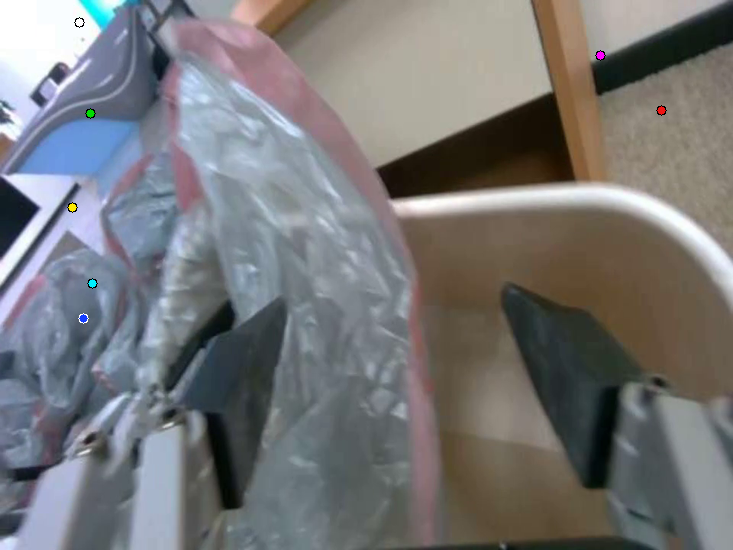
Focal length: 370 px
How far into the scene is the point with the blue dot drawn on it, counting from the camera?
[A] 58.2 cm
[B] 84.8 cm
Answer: [B] 84.8 cm
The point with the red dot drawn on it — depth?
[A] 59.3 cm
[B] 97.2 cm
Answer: [A] 59.3 cm
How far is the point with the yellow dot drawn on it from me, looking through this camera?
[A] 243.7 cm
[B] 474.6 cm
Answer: [B] 474.6 cm
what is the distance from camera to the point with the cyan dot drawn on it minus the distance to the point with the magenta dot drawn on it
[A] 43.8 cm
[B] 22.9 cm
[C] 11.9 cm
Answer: [B] 22.9 cm
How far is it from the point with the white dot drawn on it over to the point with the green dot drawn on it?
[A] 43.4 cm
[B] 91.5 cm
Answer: [B] 91.5 cm
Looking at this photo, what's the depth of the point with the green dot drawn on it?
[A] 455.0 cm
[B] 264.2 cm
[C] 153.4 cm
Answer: [A] 455.0 cm
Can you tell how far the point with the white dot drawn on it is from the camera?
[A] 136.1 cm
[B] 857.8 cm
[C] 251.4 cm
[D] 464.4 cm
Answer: [D] 464.4 cm
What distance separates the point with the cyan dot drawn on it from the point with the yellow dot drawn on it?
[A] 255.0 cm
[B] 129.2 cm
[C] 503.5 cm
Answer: [C] 503.5 cm
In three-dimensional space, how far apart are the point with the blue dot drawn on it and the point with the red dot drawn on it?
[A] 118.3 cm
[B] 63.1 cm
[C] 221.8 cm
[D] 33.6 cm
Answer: [A] 118.3 cm
